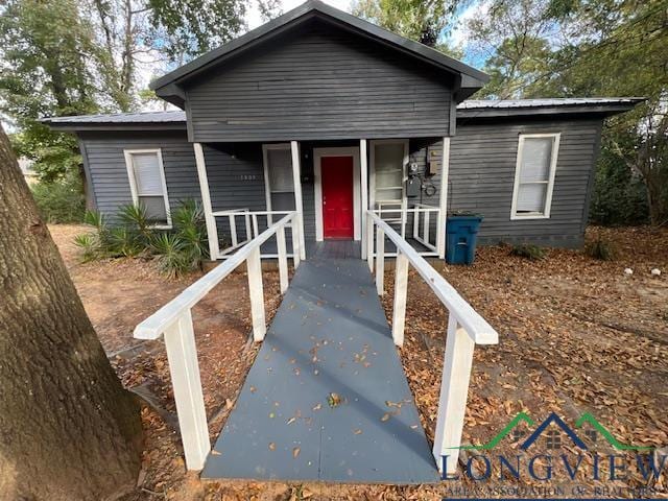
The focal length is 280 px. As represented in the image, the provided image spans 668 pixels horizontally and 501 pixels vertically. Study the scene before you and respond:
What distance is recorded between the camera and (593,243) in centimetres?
662

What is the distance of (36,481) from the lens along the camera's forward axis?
50.5 inches

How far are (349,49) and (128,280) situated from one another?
19.1 ft

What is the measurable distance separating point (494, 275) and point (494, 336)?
4.75 metres

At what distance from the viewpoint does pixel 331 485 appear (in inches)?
59.0

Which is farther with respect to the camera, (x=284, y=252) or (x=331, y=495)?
(x=284, y=252)

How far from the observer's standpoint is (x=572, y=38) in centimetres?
654

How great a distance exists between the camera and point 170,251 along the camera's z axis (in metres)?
5.52

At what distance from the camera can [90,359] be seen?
4.85ft

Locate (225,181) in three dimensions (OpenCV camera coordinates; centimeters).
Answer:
(-269, -173, 692)

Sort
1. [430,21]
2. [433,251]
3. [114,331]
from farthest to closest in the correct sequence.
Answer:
[430,21] > [433,251] > [114,331]

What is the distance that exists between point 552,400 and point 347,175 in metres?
5.72

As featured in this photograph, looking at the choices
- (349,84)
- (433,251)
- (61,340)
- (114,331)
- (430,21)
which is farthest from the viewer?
(430,21)

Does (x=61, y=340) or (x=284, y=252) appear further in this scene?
(x=284, y=252)

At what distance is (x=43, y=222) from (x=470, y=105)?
7673 mm

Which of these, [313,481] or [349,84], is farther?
[349,84]

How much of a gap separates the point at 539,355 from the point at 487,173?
5157mm

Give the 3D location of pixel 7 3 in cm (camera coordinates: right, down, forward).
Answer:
(-1164, -881, 990)

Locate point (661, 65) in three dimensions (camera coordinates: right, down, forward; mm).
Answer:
(7122, -4032, 6039)

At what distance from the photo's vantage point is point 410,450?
5.42 ft

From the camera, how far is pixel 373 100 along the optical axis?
4.77m

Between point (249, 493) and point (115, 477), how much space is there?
728 mm

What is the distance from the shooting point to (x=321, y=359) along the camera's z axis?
251cm
